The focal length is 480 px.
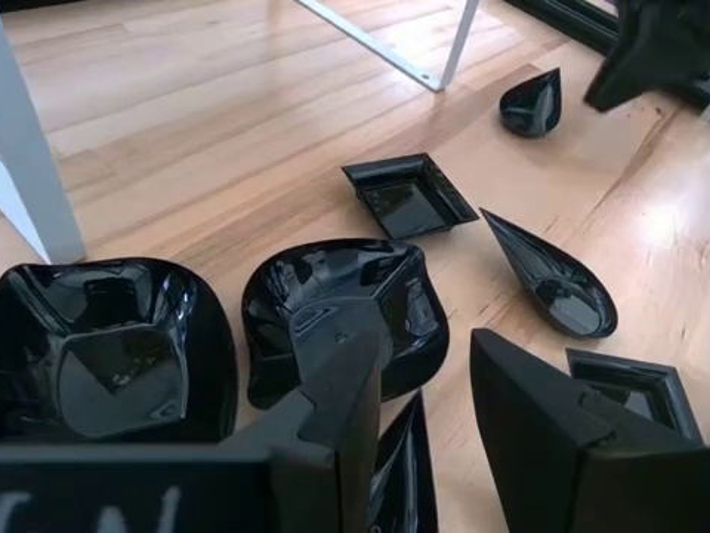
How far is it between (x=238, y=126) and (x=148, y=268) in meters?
0.150

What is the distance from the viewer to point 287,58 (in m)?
0.392

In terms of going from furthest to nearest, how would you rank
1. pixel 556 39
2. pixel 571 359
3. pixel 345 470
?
pixel 556 39 > pixel 571 359 > pixel 345 470

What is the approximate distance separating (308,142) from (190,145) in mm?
75

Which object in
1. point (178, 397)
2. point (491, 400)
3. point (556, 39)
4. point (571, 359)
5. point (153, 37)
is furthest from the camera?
point (556, 39)

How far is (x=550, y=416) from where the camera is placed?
0.064 metres

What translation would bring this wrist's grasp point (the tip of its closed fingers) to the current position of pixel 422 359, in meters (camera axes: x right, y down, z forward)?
(0.013, 0.020, 0.100)

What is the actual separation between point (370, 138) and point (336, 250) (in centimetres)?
13.9

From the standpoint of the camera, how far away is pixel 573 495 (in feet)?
0.193

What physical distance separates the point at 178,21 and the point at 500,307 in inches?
13.45

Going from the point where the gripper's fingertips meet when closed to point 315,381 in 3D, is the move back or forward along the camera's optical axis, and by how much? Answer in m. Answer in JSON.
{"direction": "back", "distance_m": 0.029}

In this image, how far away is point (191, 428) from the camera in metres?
0.179

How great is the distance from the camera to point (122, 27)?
14.76 inches

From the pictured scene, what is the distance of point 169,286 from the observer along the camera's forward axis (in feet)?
0.674

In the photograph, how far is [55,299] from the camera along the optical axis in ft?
0.652

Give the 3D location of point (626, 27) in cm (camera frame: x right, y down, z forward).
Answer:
(20.5, -18.0, 34.7)

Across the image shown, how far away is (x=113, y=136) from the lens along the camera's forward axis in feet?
0.963

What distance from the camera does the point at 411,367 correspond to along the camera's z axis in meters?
0.206

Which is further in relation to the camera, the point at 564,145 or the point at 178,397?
the point at 564,145

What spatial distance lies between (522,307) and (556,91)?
0.759 feet

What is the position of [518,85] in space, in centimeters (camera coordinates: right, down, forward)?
(13.9, -15.4, 40.0)

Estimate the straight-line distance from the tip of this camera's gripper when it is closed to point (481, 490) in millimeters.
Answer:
120

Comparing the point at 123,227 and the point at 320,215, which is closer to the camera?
the point at 123,227

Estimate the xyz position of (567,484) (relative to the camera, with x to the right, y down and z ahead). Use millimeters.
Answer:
(28, 29, 60)

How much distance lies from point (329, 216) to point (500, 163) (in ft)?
0.492

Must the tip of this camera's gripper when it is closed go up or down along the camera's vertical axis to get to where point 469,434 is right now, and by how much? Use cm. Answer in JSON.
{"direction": "down", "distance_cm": 5.5}

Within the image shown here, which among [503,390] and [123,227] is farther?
[123,227]
